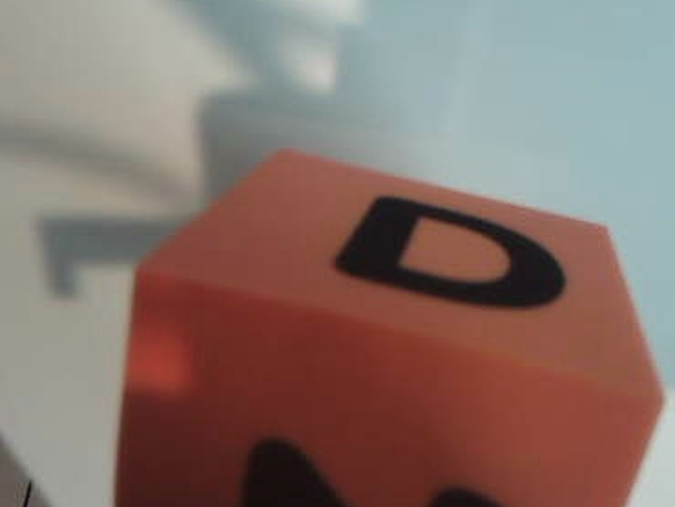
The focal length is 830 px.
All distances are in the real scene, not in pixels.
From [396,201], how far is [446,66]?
55mm

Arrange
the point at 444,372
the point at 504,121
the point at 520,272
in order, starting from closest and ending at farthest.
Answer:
the point at 444,372, the point at 520,272, the point at 504,121

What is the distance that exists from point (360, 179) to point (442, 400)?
5.5 centimetres

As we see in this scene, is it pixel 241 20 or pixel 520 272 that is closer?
pixel 520 272

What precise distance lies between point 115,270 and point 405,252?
0.108m

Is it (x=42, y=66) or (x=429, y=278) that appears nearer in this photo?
(x=429, y=278)

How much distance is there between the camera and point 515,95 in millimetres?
162

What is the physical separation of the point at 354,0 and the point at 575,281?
3.33 inches

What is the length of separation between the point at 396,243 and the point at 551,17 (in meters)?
0.079

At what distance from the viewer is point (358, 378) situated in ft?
0.259

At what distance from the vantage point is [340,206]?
0.111 metres

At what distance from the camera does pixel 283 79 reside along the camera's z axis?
0.549 feet

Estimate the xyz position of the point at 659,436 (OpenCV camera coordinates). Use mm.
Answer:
(74, 42, 185)

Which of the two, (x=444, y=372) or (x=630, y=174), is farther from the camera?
(x=630, y=174)

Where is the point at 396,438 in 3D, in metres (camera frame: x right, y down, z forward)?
(0.006, 0.018, 0.080)

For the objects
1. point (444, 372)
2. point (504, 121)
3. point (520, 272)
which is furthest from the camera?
point (504, 121)

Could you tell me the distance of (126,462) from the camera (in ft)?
0.285

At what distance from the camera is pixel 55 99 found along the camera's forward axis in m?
0.176

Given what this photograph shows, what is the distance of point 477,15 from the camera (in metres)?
0.157

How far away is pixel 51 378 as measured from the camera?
0.662ft

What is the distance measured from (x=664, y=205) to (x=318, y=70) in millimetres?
76

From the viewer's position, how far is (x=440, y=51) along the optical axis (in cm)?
16.1

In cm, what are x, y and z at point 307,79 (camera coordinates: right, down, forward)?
(-0.6, -3.5, 16.7)
